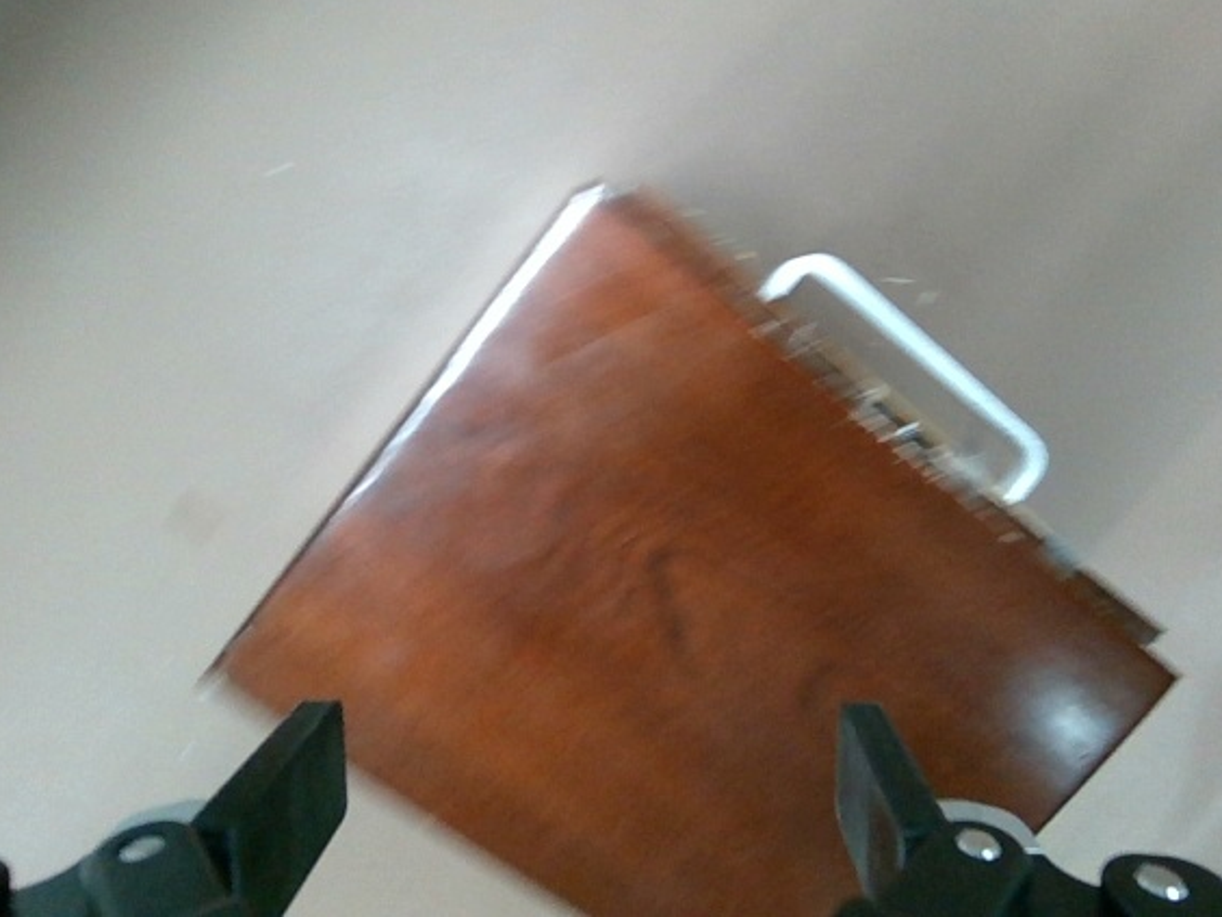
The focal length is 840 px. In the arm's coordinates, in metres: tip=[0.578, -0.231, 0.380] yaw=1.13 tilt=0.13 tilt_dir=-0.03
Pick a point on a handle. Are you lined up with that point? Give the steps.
Handle: pixel (824, 267)
Where the gripper would land: (596, 468)
Offset right in the picture: about 0.147 m
Offset up in the picture: about 0.067 m
Picture right, in the arm's axes = (cos(yaw), sin(yaw)) = (cos(1.13), sin(1.13)) = (0.427, 0.904)
Picture up, in the arm's axes = (-sin(yaw), cos(yaw)) = (-0.904, 0.427)
Move = offset right * picture right + offset up * picture up = 0.147 * (0.427, 0.904) + 0.067 * (-0.904, 0.427) = (0.002, 0.161) m
New position = tip + move = (0.578, -0.231) + (0.002, 0.161) = (0.580, -0.070) m
Distance to move = sqrt(0.002^2 + 0.161^2) = 0.161 m
Lined up (within 0.02 m)? 0.161 >= 0.02, so no
